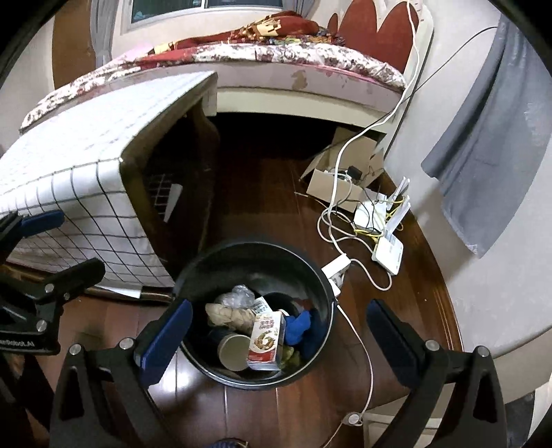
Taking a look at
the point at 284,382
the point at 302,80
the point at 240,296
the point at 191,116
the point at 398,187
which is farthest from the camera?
the point at 398,187

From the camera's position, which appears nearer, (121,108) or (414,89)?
(121,108)

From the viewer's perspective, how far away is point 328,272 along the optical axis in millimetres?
534

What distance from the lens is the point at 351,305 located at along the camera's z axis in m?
0.553

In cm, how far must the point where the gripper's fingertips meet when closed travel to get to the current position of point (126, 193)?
18.3

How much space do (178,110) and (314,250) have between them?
0.535 meters

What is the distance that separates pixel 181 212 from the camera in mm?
565

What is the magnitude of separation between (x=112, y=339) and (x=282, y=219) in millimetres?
656

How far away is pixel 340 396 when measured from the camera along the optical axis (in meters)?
0.398

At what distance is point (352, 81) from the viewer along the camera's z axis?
56.6cm

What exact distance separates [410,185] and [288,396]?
84.6 centimetres

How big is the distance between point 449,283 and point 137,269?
839mm

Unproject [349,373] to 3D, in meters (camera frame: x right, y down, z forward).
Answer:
(0.179, 0.345, 0.435)

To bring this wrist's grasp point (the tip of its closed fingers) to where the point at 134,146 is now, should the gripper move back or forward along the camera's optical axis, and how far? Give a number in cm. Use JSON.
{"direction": "forward", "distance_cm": 3.5}

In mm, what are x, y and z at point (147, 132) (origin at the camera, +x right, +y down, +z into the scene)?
(-148, -118, 184)

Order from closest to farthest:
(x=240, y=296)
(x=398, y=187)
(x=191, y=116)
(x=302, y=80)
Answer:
(x=240, y=296) → (x=191, y=116) → (x=302, y=80) → (x=398, y=187)

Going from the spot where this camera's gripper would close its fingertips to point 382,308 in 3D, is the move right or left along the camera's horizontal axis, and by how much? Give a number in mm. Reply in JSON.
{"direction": "right", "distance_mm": 52}

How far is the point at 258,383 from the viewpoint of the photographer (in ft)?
0.708

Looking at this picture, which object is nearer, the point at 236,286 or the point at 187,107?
the point at 187,107

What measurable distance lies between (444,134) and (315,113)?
1.551 feet

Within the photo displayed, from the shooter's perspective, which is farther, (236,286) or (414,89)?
(414,89)

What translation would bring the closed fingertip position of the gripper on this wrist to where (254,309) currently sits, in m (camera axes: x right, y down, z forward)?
(-0.055, 0.129, 0.335)

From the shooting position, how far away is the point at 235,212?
2.318 ft

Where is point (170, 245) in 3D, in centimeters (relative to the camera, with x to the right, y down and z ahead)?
(-17.2, 1.2, 30.8)

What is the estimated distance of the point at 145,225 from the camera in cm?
22.3

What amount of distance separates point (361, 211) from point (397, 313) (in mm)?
389

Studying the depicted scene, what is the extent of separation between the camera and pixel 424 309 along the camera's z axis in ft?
1.809
